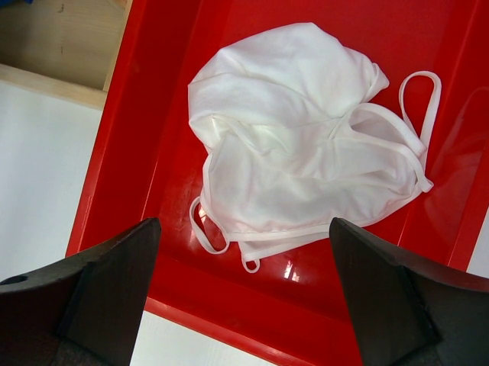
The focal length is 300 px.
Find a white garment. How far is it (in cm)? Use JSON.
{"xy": [304, 154], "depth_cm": 25.3}
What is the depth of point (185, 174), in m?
0.311
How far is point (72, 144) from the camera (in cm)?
34.5
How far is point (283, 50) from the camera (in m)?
0.250
